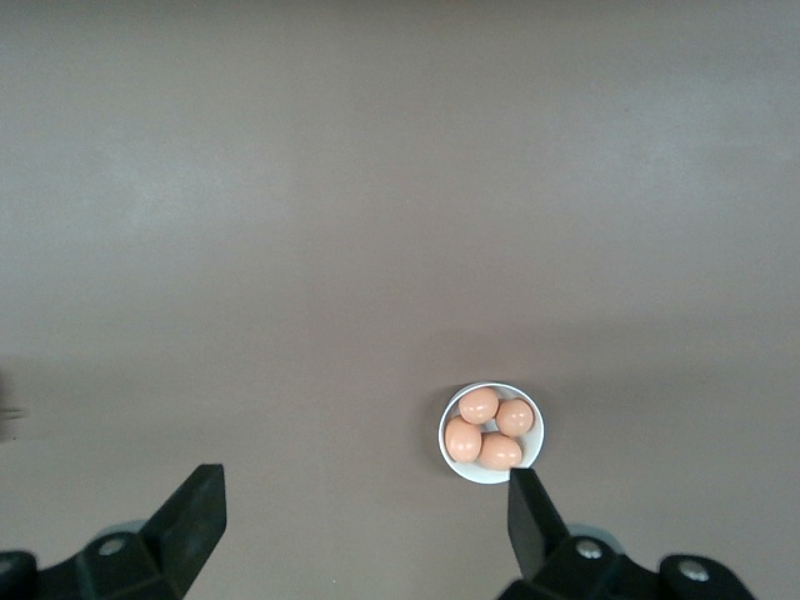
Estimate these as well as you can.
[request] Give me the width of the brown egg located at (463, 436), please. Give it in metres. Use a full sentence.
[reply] A gripper closing on the brown egg located at (463, 436) needs an opening of about 0.039 metres.
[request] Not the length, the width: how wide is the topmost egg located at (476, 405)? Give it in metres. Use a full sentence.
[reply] A gripper closing on the topmost egg located at (476, 405) needs an opening of about 0.044 metres.
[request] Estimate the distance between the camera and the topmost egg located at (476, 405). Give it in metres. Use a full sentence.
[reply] As far as I can tell, the topmost egg located at (476, 405) is 0.537 metres from the camera.
